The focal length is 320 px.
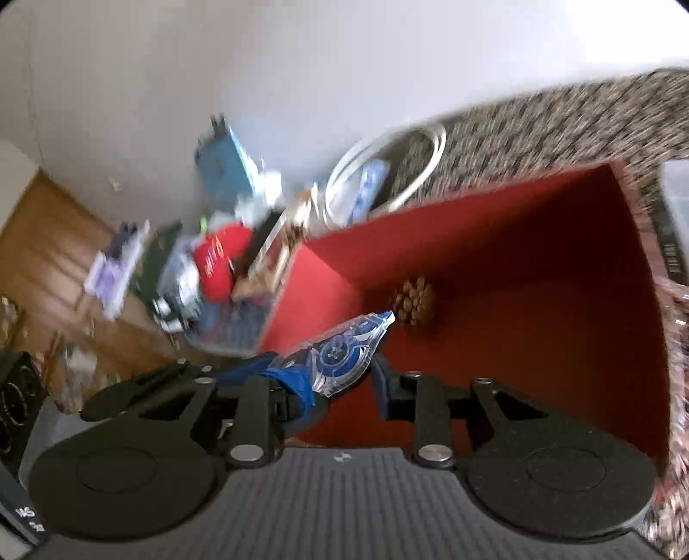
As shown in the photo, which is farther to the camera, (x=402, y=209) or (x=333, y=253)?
(x=333, y=253)

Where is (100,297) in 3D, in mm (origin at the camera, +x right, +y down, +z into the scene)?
(-868, 59, 899)

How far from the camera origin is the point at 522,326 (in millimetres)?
247

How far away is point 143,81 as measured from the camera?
0.625 metres

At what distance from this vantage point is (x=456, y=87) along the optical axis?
45.0 centimetres

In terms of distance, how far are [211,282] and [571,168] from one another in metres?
0.657

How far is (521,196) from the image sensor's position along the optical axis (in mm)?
187

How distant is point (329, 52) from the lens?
46.8 cm

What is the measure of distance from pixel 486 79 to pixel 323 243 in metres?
0.402

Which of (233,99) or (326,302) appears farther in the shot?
(233,99)

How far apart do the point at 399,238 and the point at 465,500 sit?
239 millimetres

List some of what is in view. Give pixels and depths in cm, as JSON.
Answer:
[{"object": "red open-topped box", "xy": [538, 259], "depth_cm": 23.2}, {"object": "open red box", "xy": [538, 310], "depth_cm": 24.4}, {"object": "patterned tablecloth", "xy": [560, 124], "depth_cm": 32.5}]

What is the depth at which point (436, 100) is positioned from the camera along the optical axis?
1.608 feet

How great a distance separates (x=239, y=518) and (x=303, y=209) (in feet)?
2.001

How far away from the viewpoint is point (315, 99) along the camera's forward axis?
0.574m

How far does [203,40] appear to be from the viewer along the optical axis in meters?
0.488

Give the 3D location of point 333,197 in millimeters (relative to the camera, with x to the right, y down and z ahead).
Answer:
(-21, -162, 607)

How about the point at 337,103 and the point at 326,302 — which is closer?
the point at 326,302
